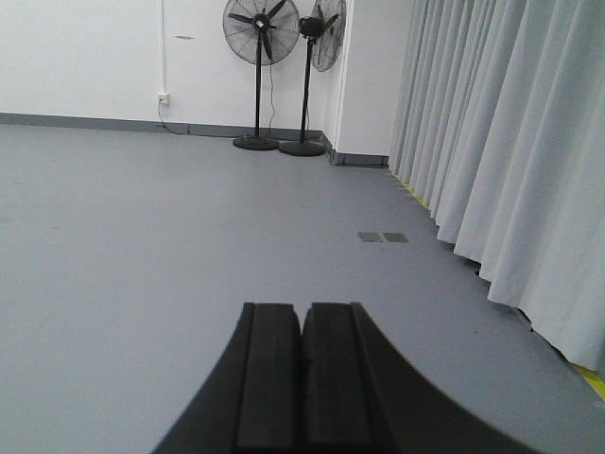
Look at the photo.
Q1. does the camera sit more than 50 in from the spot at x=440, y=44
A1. Yes.

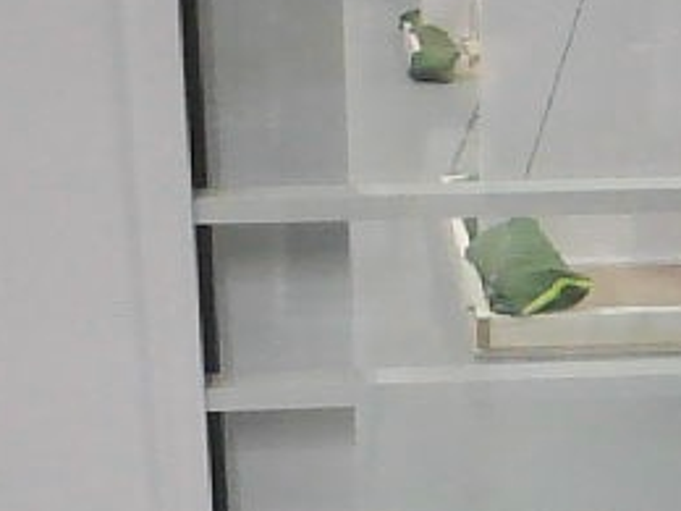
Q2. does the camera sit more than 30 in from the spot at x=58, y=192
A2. No.

